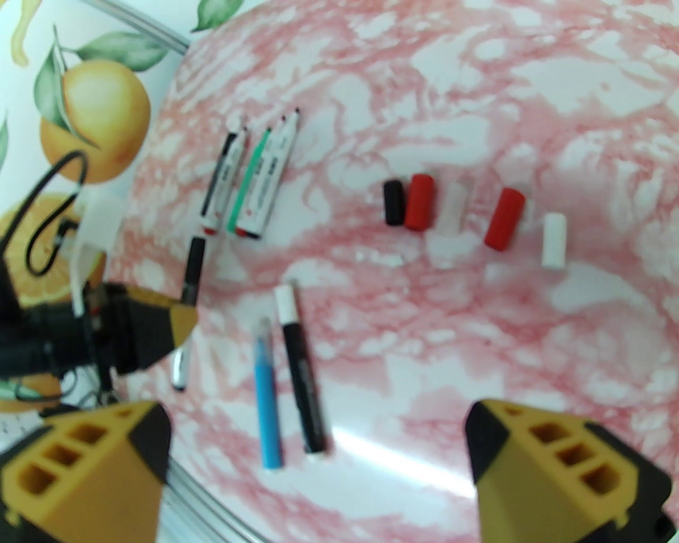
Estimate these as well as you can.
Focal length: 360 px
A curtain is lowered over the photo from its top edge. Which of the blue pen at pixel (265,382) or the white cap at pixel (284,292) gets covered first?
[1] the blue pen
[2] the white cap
[2] the white cap

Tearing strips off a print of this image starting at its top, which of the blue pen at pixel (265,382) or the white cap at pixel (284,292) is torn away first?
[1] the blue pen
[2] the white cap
[2] the white cap

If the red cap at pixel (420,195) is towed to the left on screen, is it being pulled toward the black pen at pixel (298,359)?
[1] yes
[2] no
[1] yes

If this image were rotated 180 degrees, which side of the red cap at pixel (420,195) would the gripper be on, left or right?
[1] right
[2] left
[1] right

